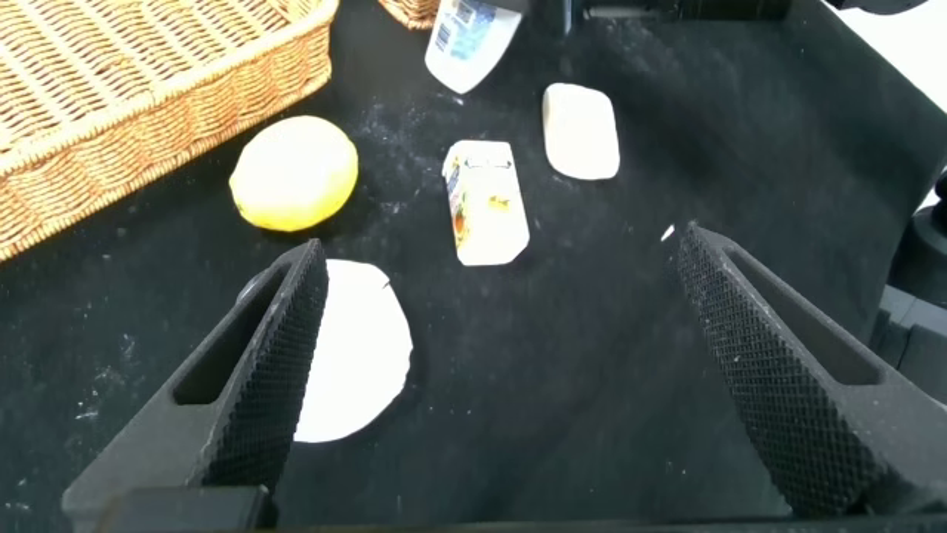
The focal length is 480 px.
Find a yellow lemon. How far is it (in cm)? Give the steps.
Position in the image: (293, 176)
Edges: (235, 203), (352, 145)
Size in the image = sqrt((352 - 235)^2 + (203 - 145)^2) = 131 px
Real size: about 7.8 cm
Depth = focal length * real size / size in the image = 480 * 7.8 / 131 = 28.6 cm
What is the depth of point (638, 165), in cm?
42.9
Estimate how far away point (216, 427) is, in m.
0.071
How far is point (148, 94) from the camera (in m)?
0.255
